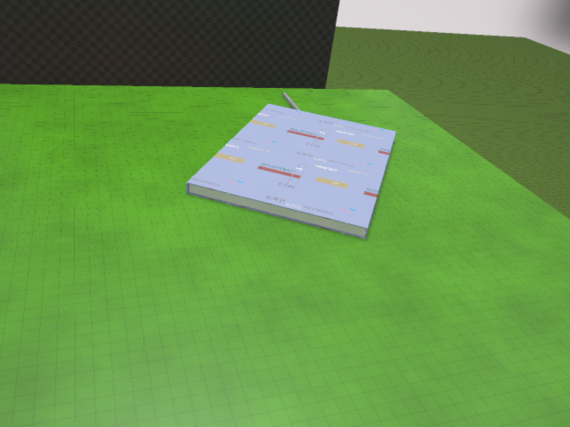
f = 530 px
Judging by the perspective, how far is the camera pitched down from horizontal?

31 degrees

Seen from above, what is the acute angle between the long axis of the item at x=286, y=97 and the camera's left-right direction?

73 degrees

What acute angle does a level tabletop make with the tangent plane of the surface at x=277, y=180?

0 degrees

